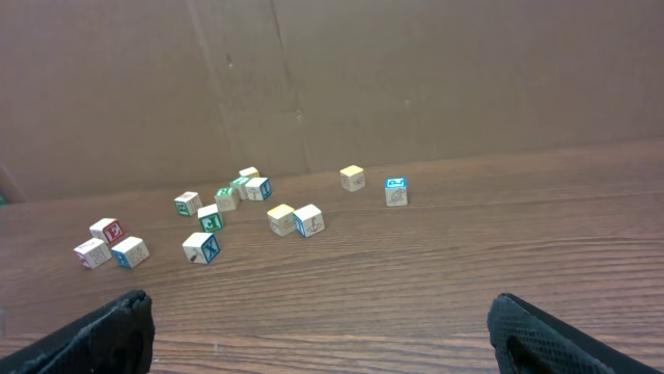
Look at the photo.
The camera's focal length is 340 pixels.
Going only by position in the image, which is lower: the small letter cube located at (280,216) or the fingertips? The fingertips.
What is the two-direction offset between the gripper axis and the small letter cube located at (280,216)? 6.9 centimeters left, 16.0 centimeters down.
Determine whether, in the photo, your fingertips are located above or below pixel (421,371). Above.
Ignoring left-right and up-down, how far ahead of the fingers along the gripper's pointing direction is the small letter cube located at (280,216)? Approximately 33.2 centimeters.
